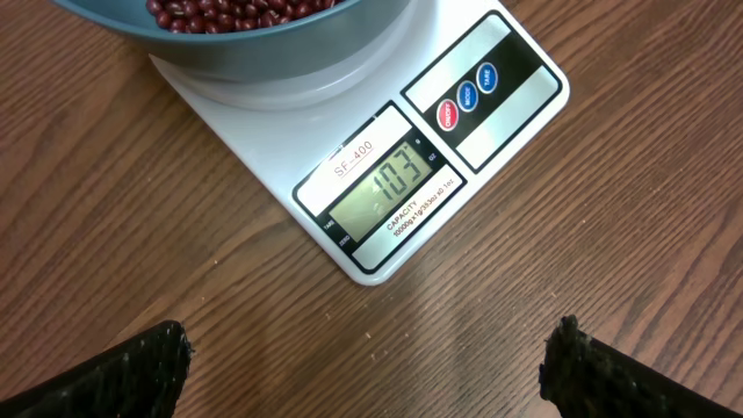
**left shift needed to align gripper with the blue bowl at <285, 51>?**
yep

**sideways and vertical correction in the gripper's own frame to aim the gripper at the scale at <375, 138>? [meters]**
right: 0.002, then up: 0.023

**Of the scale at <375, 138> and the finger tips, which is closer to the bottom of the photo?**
the finger tips

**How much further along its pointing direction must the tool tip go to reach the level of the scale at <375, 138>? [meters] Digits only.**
0.108

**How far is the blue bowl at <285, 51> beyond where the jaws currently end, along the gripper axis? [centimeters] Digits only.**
6.0

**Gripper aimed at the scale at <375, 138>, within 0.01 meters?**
nope

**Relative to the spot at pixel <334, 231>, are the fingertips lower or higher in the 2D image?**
lower

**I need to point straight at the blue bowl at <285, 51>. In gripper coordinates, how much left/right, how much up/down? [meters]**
left: 0.028, then up: 0.065

